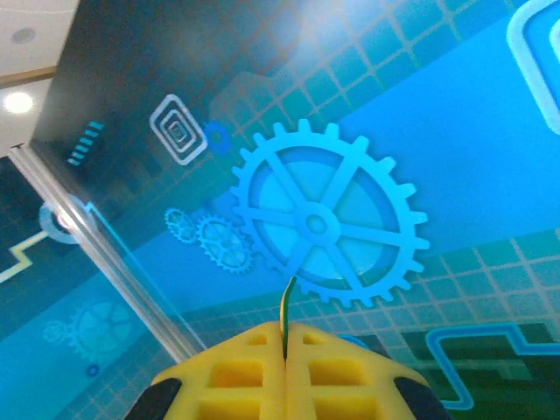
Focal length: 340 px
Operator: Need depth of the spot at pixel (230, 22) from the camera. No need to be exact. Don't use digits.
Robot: fifteen inches
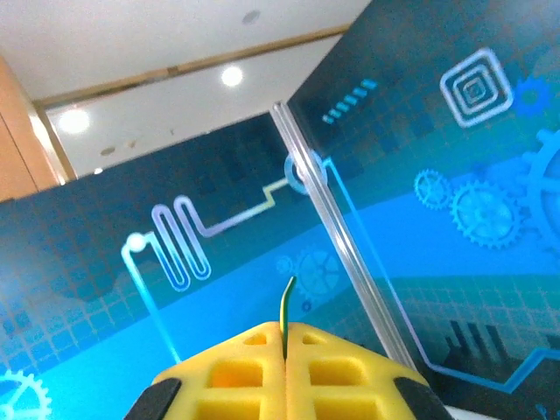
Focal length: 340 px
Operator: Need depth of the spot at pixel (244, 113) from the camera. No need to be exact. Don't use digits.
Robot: one hundred twenty-two inches
